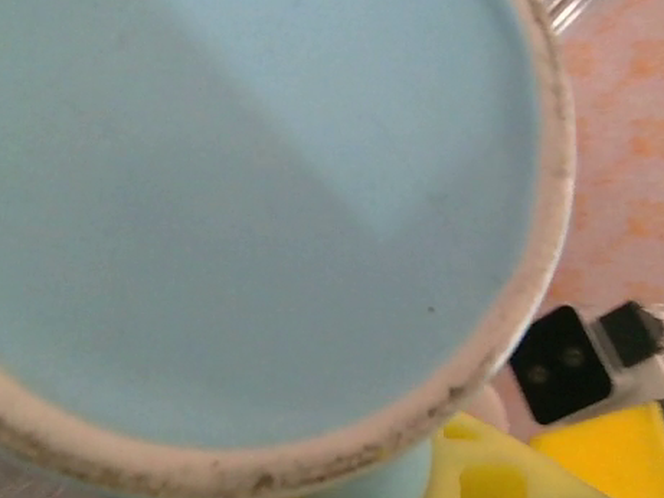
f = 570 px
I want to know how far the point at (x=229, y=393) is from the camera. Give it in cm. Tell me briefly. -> The point at (x=229, y=393) sits 5.5 centimeters from the camera.
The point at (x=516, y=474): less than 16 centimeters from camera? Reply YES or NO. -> YES
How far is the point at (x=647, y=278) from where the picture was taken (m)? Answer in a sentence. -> The distance from the camera to the point at (x=647, y=278) is 0.619 meters.
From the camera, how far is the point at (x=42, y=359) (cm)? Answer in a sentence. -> Measured from the camera, the point at (x=42, y=359) is 5.3 centimeters away.
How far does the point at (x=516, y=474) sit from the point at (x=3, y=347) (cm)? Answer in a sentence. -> The actual distance between the point at (x=3, y=347) and the point at (x=516, y=474) is close to 5.9 centimeters.
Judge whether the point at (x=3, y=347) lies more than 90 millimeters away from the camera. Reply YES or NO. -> NO
